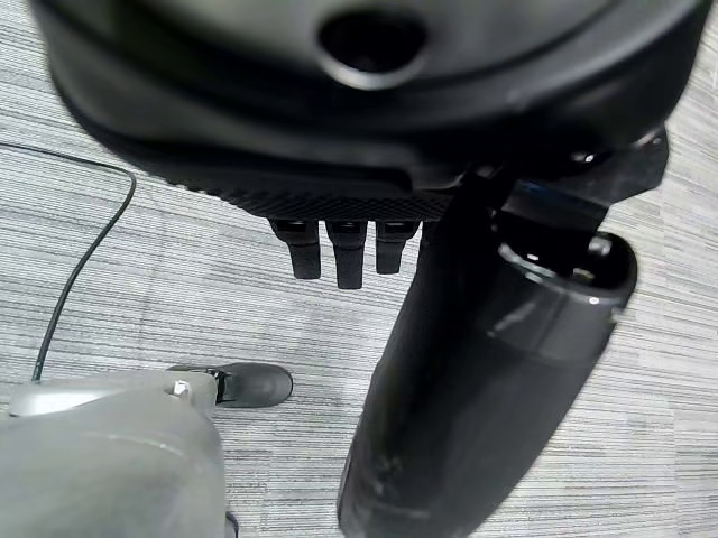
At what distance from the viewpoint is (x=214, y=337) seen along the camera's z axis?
53.8 cm

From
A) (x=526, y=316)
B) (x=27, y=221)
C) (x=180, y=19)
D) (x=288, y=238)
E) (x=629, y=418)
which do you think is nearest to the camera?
(x=180, y=19)

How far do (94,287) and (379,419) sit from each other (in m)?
0.59

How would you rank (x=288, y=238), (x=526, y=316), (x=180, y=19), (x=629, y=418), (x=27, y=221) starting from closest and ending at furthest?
(x=180, y=19)
(x=526, y=316)
(x=288, y=238)
(x=27, y=221)
(x=629, y=418)

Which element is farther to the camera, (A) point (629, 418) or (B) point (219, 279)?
(A) point (629, 418)

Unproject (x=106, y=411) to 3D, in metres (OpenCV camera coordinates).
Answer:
(-0.156, 0.076, 0.197)

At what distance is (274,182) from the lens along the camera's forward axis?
0.07 metres

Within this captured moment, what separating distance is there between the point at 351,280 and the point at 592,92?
0.517 ft

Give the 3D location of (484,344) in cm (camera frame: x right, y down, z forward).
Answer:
(2.2, 1.3, 6.9)

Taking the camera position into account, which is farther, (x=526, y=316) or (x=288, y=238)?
(x=288, y=238)

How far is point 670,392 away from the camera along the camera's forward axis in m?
0.89

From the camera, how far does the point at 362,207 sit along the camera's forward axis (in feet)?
0.28

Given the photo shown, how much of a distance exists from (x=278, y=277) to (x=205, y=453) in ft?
1.26

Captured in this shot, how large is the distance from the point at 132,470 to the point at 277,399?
37.7 centimetres

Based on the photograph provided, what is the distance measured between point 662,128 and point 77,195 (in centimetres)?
67.8

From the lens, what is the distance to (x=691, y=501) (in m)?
0.90

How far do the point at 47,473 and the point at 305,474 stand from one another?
48.4 cm

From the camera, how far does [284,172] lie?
2.51 inches

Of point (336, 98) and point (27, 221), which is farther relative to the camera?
point (27, 221)

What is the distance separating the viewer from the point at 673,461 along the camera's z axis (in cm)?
87.9

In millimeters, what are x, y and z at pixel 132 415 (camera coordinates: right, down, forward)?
(-143, 79, 201)

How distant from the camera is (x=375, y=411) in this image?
0.294 feet

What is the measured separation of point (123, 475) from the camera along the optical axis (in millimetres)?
155
